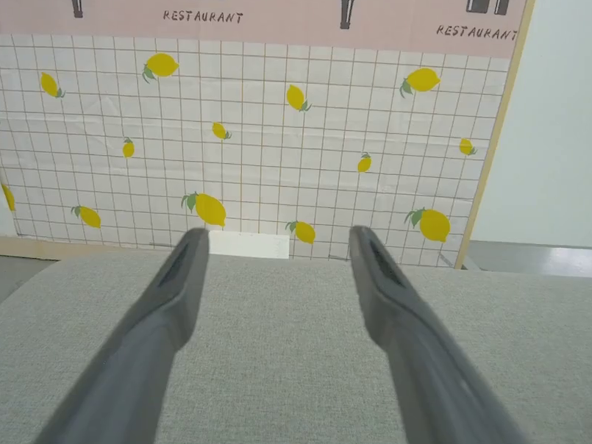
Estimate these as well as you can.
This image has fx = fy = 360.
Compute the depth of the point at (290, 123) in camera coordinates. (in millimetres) 857
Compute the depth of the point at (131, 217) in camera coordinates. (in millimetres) 956
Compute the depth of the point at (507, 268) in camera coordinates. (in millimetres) 1194
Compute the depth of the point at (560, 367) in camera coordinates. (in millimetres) 317
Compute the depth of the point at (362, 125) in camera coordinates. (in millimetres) 862
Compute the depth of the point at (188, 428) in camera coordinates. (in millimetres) 237
